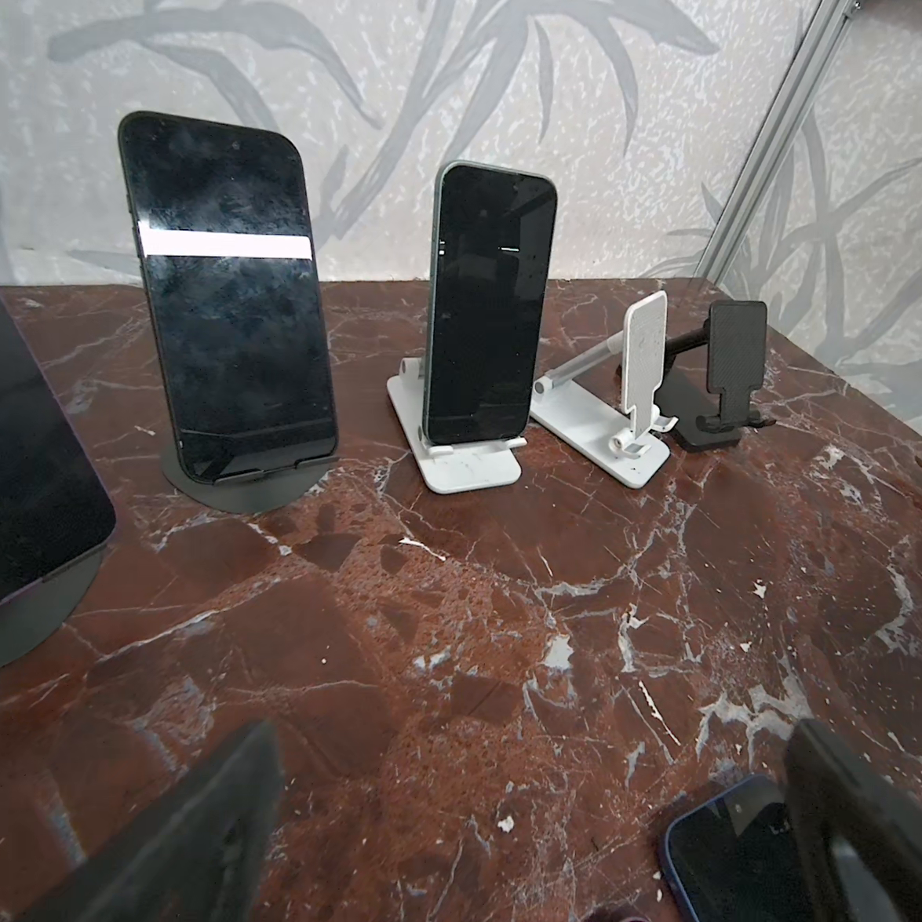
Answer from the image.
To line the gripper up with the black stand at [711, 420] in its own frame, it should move 14.4 centimeters to the right and 8.5 centimeters down.
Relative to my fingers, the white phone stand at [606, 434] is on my right.
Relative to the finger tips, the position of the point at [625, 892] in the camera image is lower.
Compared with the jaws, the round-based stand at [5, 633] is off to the left.
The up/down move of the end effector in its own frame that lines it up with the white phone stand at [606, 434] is 8.8 centimeters down.
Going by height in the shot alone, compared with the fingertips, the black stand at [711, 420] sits higher.
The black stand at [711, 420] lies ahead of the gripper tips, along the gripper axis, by 32.7 centimeters.
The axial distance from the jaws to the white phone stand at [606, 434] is 31.0 centimeters.
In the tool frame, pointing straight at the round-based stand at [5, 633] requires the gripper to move down.
